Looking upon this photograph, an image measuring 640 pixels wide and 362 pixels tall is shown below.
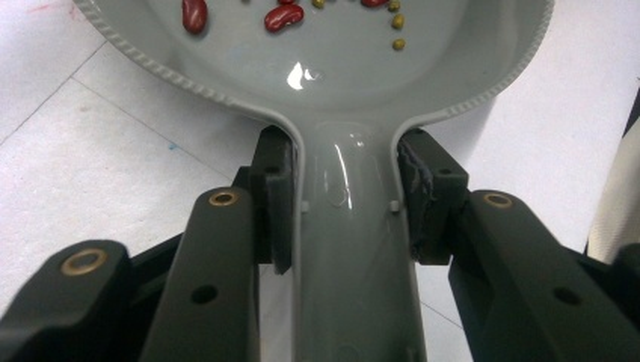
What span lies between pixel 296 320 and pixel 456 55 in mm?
107

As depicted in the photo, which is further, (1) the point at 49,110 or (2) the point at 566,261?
(1) the point at 49,110

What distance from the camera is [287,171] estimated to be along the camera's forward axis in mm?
77

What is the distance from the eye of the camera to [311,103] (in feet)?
0.37

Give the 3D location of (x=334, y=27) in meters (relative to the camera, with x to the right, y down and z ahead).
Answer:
(0.006, -0.057, 0.123)

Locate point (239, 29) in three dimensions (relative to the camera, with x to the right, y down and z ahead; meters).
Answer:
(-0.028, -0.053, 0.115)

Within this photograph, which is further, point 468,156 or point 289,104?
point 468,156

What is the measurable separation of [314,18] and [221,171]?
0.219 feet

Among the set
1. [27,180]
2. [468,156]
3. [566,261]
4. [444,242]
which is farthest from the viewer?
[468,156]

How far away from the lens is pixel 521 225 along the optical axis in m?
0.07

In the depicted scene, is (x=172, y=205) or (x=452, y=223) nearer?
(x=452, y=223)

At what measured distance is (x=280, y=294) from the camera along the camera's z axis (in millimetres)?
104

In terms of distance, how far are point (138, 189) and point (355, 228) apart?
0.07 meters

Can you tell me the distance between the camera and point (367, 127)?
0.10 metres

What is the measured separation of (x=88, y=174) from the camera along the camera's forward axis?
10.5cm

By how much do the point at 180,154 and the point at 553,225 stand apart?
148mm

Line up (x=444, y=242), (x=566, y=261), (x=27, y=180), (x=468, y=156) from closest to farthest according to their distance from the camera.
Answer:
(x=566, y=261) → (x=444, y=242) → (x=27, y=180) → (x=468, y=156)

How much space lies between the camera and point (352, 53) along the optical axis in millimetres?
121

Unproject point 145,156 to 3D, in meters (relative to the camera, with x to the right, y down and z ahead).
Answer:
(-0.059, -0.008, 0.110)

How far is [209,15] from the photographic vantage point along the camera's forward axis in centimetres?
11.4

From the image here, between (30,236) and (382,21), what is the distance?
0.14 metres

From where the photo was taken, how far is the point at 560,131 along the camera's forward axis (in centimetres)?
14.6

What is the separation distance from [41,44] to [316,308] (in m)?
0.13
